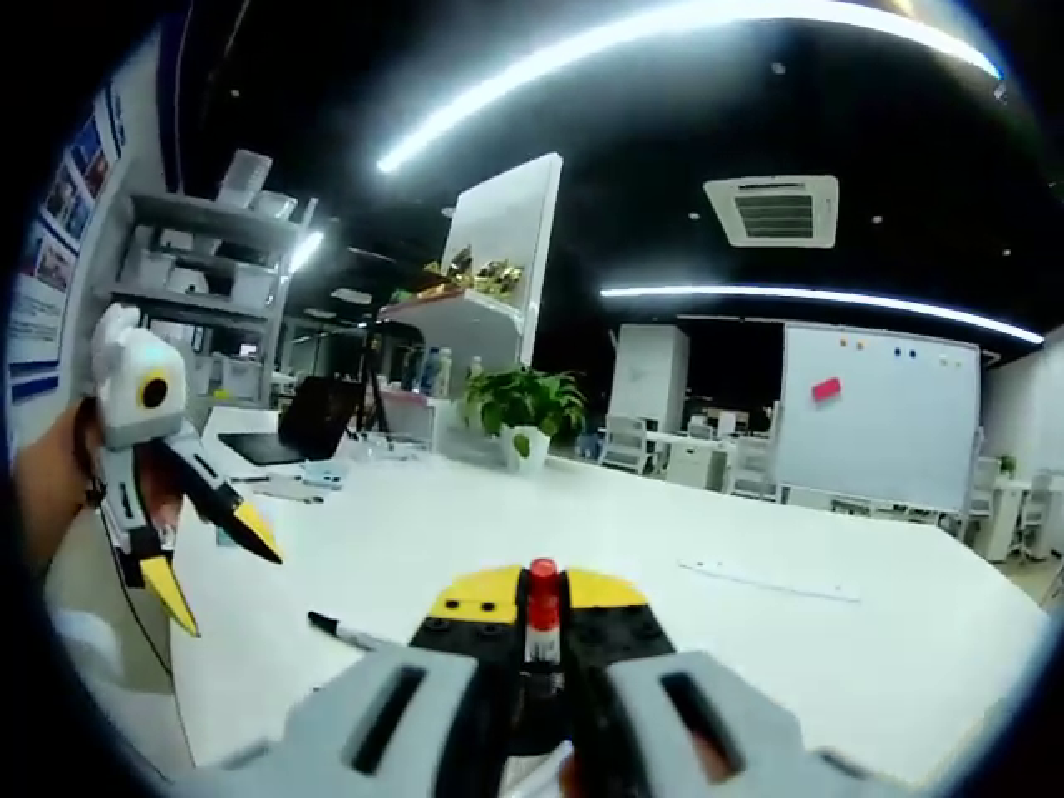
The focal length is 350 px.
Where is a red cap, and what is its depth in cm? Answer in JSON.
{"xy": [541, 572], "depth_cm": 10.2}
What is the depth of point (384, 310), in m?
1.527
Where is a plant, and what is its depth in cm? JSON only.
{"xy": [519, 398], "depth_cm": 93.7}
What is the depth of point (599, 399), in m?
5.607
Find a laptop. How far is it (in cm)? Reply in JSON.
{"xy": [323, 406], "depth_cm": 81.2}
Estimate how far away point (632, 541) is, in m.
0.536
